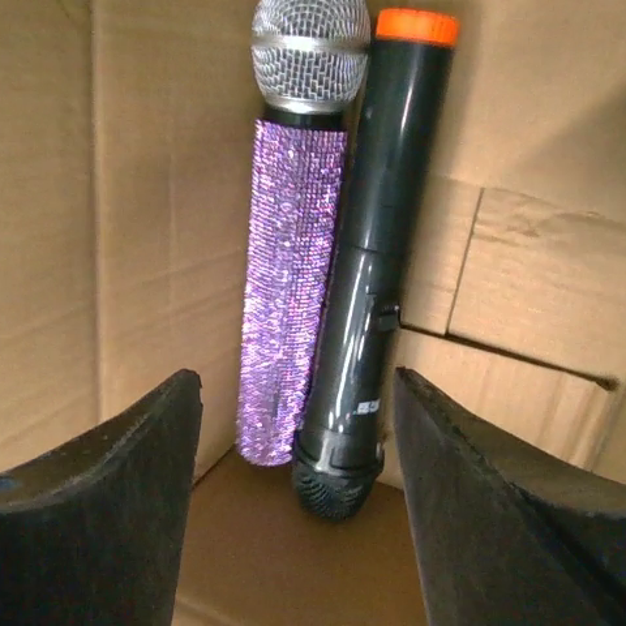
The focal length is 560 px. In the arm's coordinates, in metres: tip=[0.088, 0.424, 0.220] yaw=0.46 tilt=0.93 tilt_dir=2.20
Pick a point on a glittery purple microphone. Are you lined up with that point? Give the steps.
Glittery purple microphone: at (291, 248)
Where the gripper would land, going straight down: (352, 357)
Offset right in the image ≈ -0.027 m
Offset up in the image ≈ 0.050 m
Image right, in the arm's axes = (cos(yaw), sin(yaw)) = (cos(0.46), sin(0.46)) = (0.896, 0.444)
Image up, in the arm's axes = (-sin(yaw), cos(yaw)) = (-0.444, 0.896)
Move = offset right × image right + offset up × image up = -0.027 × (0.896, 0.444) + 0.050 × (-0.444, 0.896) = (-0.046, 0.033) m
Target = tip + move = (0.088, 0.424) + (-0.046, 0.033) = (0.042, 0.457) m
Length of the move = √((-0.046)² + 0.033²) = 0.057 m
Lined up (within 0.02 m)? 0.057 ≥ 0.02, so no
